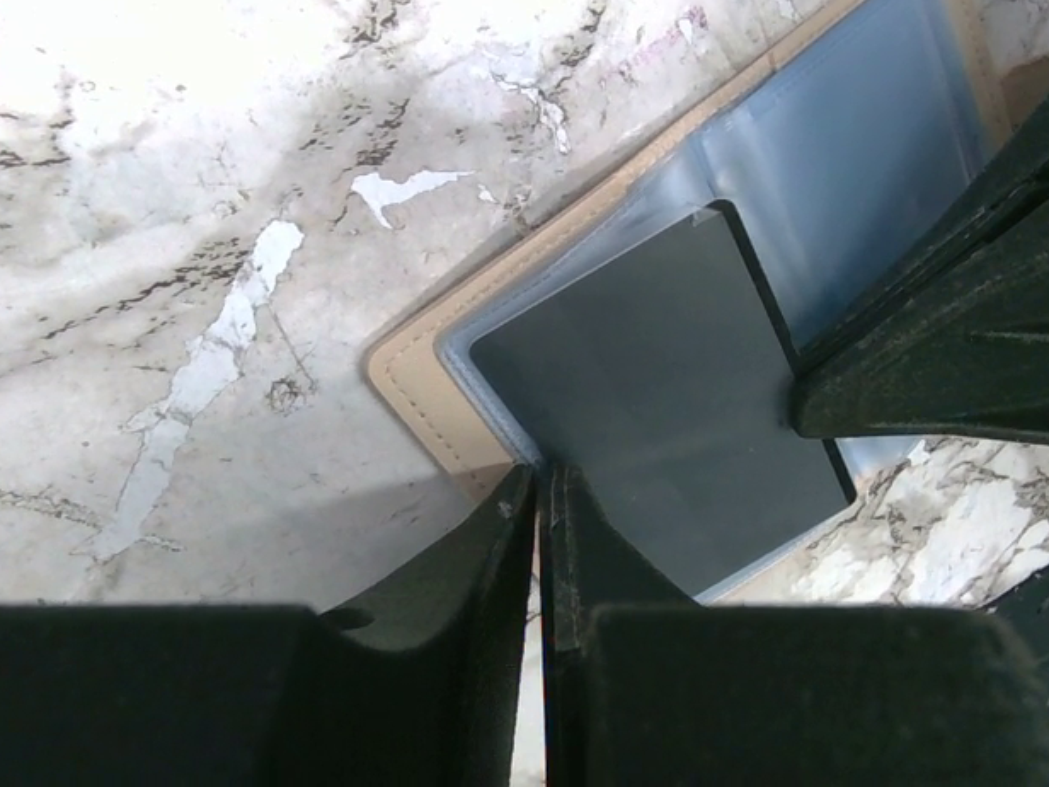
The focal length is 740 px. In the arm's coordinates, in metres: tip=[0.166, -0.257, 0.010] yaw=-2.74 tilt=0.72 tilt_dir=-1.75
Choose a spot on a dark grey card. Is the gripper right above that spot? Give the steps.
Dark grey card: at (634, 368)
Going straight down, the gripper lands at: (528, 470)
Offset right in the image ≈ 0.019 m
Offset up in the image ≈ 0.022 m
Image right, in the arm's axes = (cos(yaw), sin(yaw)) = (cos(-2.74), sin(-2.74)) = (-0.920, -0.391)
Image up, in the arm's axes = (-sin(yaw), cos(yaw)) = (0.391, -0.920)
Move = offset right * image right + offset up * image up = 0.019 * (-0.920, -0.391) + 0.022 * (0.391, -0.920) = (-0.009, -0.028) m
Goal = tip + move = (0.166, -0.257) + (-0.009, -0.028) = (0.157, -0.285) m
Distance to move = sqrt((-0.009)^2 + (-0.028)^2) = 0.029 m
Lined up (within 0.02 m)? 0.029 >= 0.02, so no
